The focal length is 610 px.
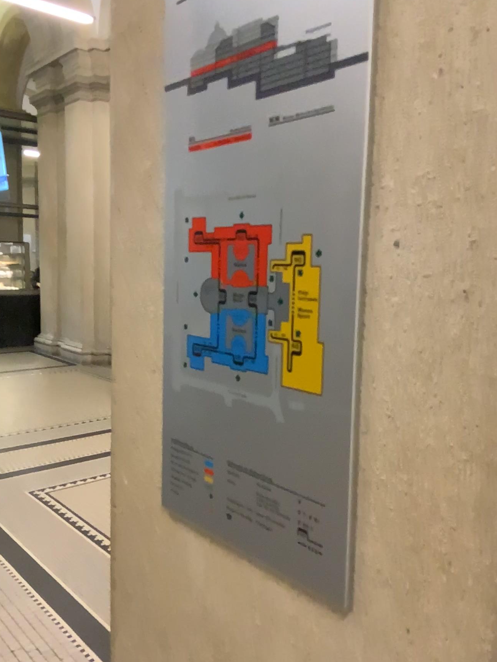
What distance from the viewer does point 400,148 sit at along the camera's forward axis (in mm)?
691

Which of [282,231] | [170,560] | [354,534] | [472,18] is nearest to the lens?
[472,18]

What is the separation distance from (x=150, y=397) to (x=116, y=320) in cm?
19

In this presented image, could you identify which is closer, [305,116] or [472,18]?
[472,18]

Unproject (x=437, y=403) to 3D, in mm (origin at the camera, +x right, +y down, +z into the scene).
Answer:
(210, 80, 676)

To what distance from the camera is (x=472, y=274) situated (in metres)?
0.64

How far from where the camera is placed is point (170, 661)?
3.68ft

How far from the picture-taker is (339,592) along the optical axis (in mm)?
791

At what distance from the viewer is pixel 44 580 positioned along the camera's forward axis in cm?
300

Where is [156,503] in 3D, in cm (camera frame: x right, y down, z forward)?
(-17, 32, 112)

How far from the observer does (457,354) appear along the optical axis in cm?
65

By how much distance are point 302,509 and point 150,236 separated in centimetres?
54

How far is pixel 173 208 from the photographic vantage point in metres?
1.01

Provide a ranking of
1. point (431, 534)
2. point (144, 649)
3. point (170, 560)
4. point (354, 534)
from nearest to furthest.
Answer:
point (431, 534), point (354, 534), point (170, 560), point (144, 649)

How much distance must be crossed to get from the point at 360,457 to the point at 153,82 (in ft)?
2.41

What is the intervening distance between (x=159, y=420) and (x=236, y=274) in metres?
0.34

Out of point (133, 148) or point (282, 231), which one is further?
point (133, 148)

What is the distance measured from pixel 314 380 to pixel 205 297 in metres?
0.25

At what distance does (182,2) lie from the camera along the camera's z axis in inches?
37.7

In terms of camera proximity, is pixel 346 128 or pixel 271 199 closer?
pixel 346 128

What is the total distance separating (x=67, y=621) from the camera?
268cm

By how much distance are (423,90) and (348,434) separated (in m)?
0.41

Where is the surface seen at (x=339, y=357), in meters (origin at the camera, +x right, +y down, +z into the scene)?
(0.11, 0.03, 0.76)
